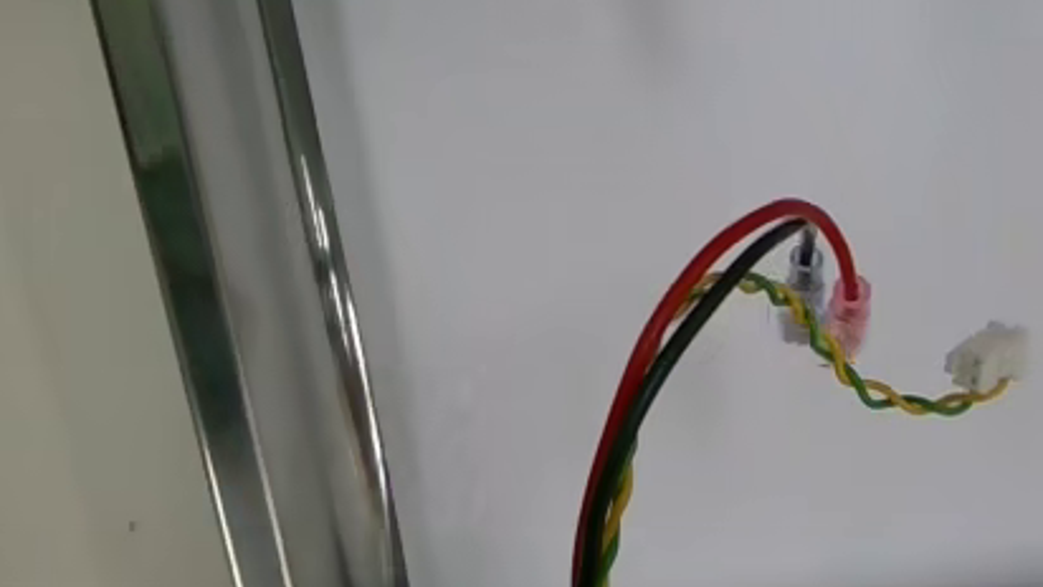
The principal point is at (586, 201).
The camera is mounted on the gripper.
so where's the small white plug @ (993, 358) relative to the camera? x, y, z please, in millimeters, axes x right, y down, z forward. (87, 34, 214)
